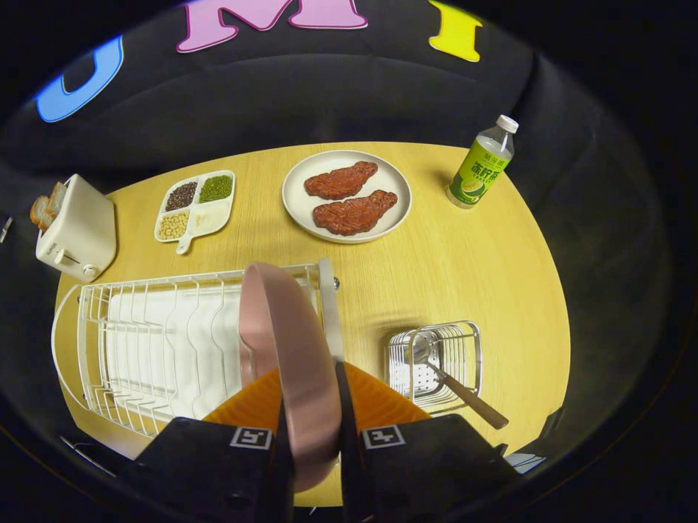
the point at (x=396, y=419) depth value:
7.5 cm.
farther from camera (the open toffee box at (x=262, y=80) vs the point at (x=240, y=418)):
Not in the image.
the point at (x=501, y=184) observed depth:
41.6 cm.
